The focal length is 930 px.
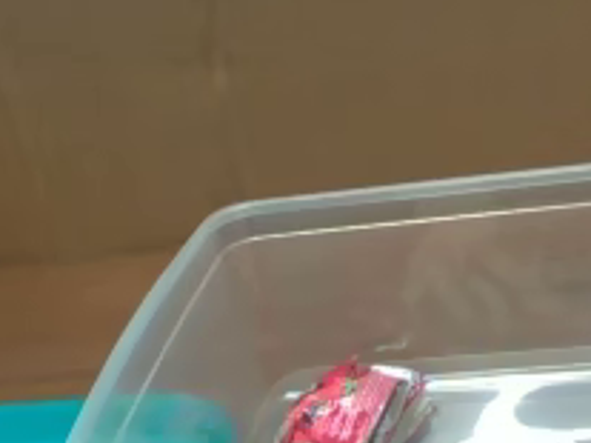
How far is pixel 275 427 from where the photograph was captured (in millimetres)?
417

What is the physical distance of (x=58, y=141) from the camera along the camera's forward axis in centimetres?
64.5

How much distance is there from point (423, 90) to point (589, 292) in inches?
8.81

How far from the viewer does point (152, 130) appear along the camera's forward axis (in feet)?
2.06

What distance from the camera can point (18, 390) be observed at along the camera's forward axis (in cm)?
52.4

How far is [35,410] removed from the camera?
46.4 centimetres

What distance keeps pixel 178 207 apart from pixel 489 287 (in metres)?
0.30

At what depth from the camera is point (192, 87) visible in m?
0.61

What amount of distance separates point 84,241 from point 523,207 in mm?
381

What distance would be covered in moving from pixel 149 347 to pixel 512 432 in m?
0.16

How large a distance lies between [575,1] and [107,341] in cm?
34.5

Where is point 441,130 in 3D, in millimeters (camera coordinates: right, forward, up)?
(95, 599, 59)

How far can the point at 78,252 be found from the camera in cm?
68.1

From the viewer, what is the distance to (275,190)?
636mm

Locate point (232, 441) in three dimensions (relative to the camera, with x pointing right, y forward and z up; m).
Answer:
(-0.027, 0.397, -0.095)

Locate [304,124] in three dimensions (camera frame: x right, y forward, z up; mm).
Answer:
(6, 612, 63)

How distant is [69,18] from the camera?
60.5 cm
